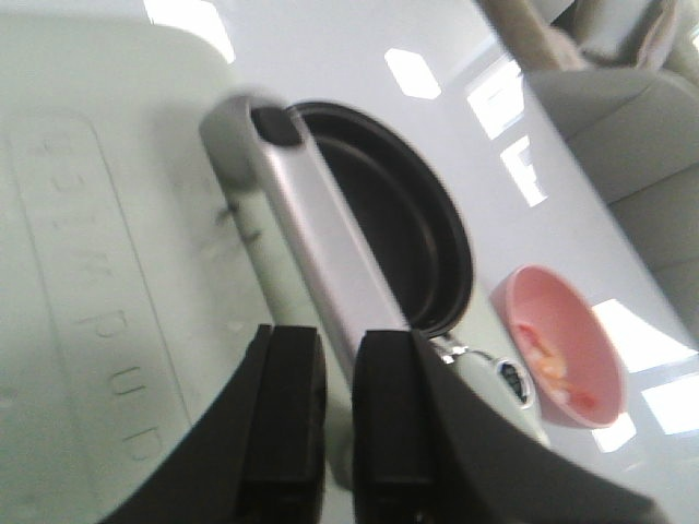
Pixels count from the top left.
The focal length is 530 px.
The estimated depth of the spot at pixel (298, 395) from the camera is 8.7 centimetres.
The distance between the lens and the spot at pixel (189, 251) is 18.0 centimetres.
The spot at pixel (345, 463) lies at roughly 15.8 centimetres from the camera.
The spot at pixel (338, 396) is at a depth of 16.1 centimetres.
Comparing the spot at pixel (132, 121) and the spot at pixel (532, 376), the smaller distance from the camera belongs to the spot at pixel (132, 121).
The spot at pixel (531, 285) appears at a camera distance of 46.3 centimetres.
